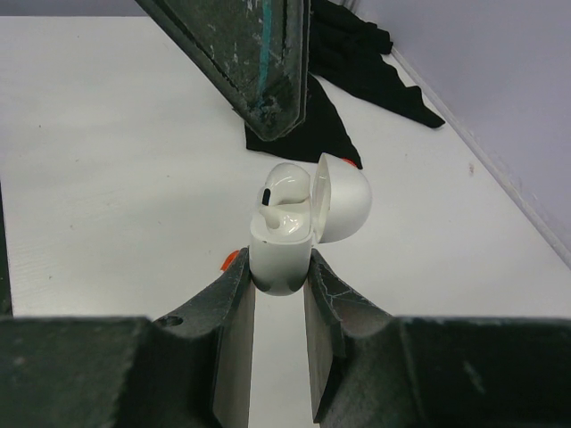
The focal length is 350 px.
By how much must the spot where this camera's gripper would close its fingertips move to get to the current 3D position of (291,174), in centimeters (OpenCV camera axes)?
(0.4, -3.1, -2.6)

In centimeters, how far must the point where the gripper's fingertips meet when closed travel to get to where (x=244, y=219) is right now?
28.9

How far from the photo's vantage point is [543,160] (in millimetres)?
537

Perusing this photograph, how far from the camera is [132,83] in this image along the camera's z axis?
1.669 feet

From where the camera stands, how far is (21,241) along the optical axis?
14.03 inches

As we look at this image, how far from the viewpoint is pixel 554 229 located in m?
0.547

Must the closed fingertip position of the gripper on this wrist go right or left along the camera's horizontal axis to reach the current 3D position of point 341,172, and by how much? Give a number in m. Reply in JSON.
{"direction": "right", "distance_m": 0.020}

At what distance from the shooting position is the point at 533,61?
51.7 cm

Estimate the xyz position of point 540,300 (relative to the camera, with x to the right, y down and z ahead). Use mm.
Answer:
(358, 121, 484)

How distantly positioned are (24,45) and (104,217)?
31.8 cm

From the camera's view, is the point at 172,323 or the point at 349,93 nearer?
the point at 172,323

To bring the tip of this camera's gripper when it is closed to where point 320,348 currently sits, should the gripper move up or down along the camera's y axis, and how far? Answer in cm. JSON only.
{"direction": "down", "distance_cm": 1.8}

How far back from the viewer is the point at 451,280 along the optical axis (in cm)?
46.5

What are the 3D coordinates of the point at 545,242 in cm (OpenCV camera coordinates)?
(41.6, 4.3, 55.0)

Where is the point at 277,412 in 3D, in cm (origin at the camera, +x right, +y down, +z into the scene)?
(-0.7, 18.9, 33.1)

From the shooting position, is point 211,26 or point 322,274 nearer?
point 211,26

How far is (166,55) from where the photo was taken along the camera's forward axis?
1.834 feet

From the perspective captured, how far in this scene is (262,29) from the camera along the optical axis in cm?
8.9

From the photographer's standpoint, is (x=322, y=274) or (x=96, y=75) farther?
(x=96, y=75)

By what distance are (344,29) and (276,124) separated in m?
0.699

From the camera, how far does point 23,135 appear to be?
42.0cm

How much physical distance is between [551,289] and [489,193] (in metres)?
0.170

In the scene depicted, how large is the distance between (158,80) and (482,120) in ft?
1.799

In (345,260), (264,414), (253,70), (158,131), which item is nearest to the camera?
(253,70)

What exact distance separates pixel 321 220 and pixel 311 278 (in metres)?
0.019

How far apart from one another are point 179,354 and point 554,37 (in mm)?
652

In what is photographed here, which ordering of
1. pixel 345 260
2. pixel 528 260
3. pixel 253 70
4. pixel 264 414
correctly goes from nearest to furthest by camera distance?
pixel 253 70 → pixel 264 414 → pixel 345 260 → pixel 528 260
